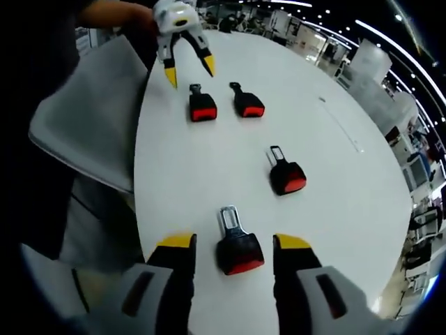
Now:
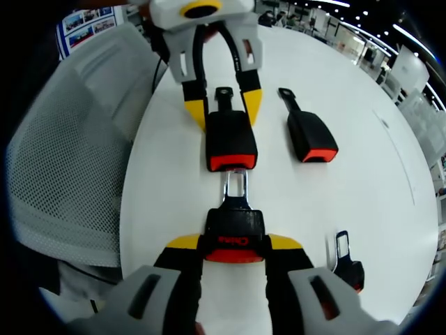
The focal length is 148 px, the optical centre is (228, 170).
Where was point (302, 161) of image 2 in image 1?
[243, 116]
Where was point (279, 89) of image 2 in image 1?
[230, 83]
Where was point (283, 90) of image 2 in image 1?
[233, 83]
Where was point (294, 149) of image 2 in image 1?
[238, 112]
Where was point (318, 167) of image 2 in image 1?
[254, 119]
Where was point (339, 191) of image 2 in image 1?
[271, 131]
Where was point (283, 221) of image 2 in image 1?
[235, 143]
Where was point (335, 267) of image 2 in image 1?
[277, 166]
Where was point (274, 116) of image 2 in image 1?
[226, 98]
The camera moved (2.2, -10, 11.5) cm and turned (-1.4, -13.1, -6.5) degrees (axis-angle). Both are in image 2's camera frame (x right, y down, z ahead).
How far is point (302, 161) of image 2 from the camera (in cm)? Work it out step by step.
In image 1: (243, 116)
Lens distortion: too large to triangulate
Depth ≈ 15.7 cm
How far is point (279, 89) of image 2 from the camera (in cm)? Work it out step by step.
In image 1: (230, 83)
Lens distortion: too large to triangulate
Depth ≈ 22.5 cm
